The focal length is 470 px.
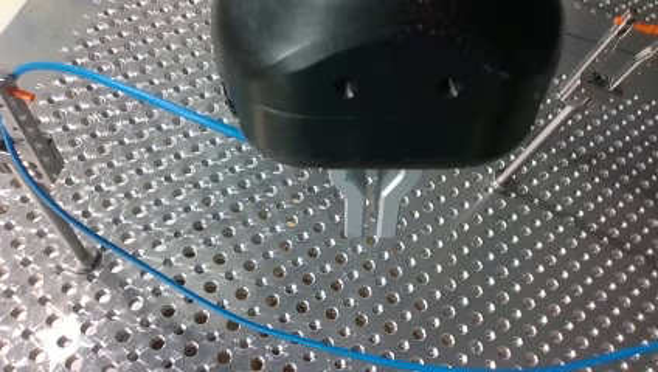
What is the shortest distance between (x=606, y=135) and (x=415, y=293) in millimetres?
263

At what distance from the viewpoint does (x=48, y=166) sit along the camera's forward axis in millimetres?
197

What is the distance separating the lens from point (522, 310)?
0.338 m

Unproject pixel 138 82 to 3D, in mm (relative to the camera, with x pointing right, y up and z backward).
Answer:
(-151, 88, -369)

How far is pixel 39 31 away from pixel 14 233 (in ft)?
0.577

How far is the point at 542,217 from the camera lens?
0.383 m

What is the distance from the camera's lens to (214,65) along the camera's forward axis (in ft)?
1.285

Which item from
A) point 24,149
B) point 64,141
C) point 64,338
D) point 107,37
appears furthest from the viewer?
point 107,37

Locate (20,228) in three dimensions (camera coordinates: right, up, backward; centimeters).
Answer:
(-19.6, -2.0, -29.7)

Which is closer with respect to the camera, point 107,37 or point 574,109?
point 574,109

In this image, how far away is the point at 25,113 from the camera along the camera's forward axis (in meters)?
0.169

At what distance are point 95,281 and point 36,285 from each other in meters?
0.034

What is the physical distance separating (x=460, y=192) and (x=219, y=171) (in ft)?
0.618

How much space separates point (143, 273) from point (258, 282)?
7.3cm

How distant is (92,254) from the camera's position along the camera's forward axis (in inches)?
11.55

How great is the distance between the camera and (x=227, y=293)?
302 millimetres

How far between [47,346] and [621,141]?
19.19 inches

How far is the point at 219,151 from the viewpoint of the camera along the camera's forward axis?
1.159 ft

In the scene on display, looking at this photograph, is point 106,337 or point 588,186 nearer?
point 106,337

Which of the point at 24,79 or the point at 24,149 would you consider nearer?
the point at 24,149

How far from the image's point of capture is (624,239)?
38.9cm

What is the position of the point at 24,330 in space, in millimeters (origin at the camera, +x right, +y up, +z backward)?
(-177, -77, -270)

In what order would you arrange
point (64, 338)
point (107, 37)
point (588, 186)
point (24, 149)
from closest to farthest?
point (24, 149) < point (64, 338) < point (107, 37) < point (588, 186)
